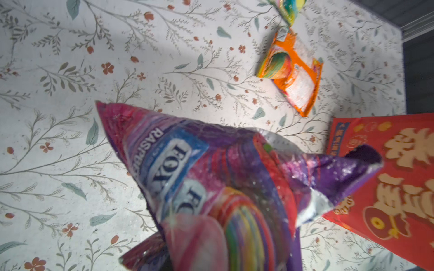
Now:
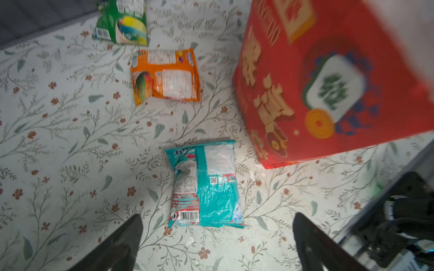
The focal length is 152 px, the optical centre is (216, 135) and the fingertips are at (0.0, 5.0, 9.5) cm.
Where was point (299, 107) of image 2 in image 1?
out of view
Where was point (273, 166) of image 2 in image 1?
[333, 221]
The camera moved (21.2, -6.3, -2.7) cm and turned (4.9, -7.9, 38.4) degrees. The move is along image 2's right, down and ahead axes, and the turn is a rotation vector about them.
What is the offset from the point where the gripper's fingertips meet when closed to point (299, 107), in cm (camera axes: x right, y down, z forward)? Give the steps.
In image 1: out of view, so can't triangulate
Depth by eye ≈ 14.8 cm
Right of the camera = (x − centre x) × depth ÷ focal length = (299 − 216) × 14.8 ÷ 152 = 8.1 cm
Down from the camera = (y − centre y) × depth ÷ focal length = (107 − 135) × 14.8 ÷ 152 = -2.7 cm
From the fingertips = (right, down, depth) − fingertips = (8.1, -2.7, 14.8) − (0.0, 5.0, 9.5) = (8.1, -7.7, 5.3) cm
Is that point where the fingertips would close? no
